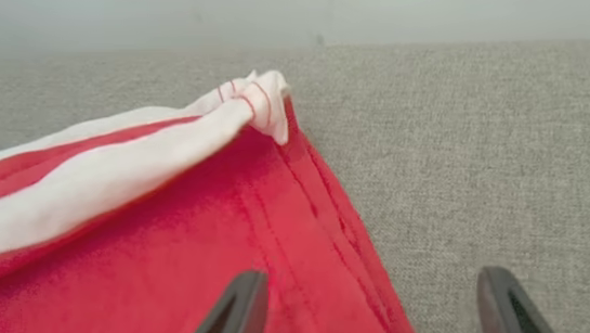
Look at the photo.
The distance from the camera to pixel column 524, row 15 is 33.9 centimetres.
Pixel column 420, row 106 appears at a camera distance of 20.1 centimetres.
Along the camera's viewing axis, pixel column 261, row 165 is 17.9 centimetres out.
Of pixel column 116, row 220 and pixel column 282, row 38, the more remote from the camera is pixel column 282, row 38.
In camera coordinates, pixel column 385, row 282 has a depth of 14.1 centimetres.
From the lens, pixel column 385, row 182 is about 17.3 centimetres away.
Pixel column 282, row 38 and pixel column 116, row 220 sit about 26.6 centimetres from each other.
